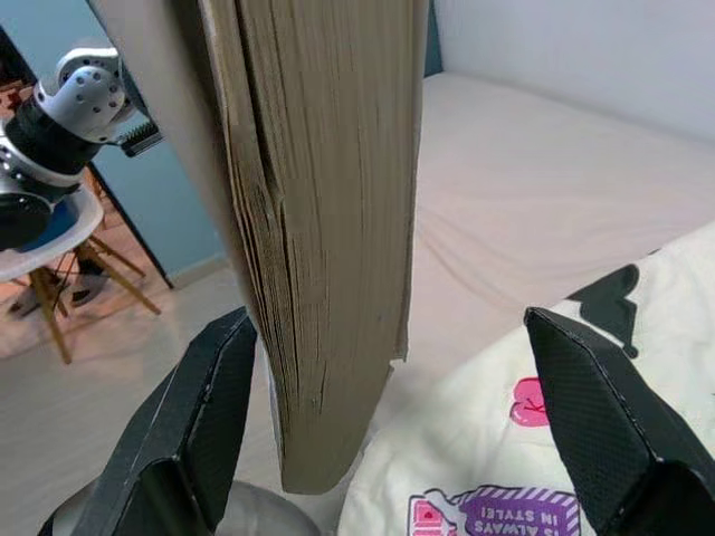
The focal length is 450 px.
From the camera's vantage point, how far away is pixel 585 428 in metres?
0.083

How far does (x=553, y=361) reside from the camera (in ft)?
0.324

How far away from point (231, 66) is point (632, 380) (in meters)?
0.083

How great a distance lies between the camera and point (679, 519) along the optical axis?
67 mm

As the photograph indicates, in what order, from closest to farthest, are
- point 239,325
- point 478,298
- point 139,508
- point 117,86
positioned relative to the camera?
point 139,508, point 239,325, point 117,86, point 478,298

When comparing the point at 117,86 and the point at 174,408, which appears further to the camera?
the point at 117,86

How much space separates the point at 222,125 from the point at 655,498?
0.088 metres

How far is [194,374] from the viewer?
7.8 centimetres

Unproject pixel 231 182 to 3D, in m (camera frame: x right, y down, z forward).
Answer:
(-0.020, -0.012, 0.073)

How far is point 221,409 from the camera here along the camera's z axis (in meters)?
0.080

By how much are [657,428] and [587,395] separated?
0.015 m

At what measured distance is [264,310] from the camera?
89 millimetres

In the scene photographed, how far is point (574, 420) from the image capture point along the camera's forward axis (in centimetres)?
8.7

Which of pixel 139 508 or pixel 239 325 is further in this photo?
pixel 239 325

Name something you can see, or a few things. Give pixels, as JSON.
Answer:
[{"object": "book", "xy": [323, 223]}]

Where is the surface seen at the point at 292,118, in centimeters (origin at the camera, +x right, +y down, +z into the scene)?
(-1.0, -2.3, 7.3)

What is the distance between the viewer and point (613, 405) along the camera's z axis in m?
0.075

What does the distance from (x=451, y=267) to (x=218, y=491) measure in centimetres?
79.5
